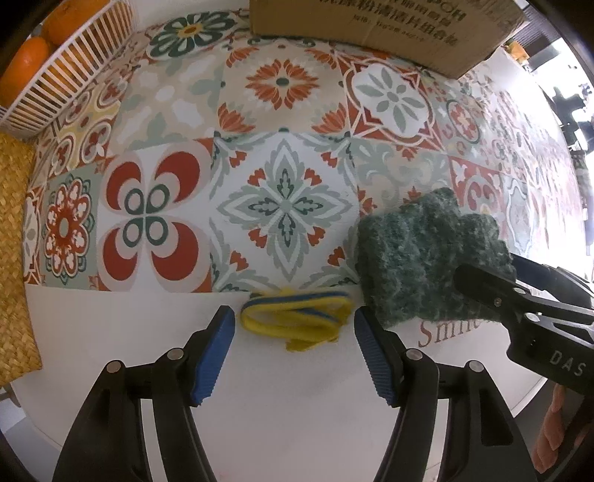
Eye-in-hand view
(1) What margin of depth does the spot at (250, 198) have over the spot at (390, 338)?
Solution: 0.050 m.
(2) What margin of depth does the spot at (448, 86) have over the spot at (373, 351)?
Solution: 0.074 m.
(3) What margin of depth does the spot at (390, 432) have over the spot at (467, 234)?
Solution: 0.022 m.
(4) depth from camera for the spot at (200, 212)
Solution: 0.129 m.
